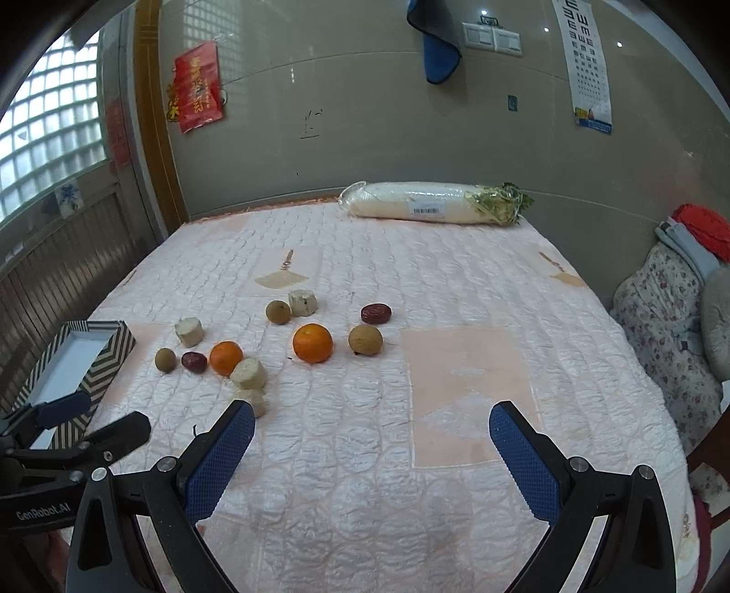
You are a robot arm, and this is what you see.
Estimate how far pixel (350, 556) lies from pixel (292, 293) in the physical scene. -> 24.9 centimetres
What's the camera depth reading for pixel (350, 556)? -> 12.2 centimetres
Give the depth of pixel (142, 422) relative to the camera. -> 11.0 centimetres
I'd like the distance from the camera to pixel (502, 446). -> 9.1 centimetres
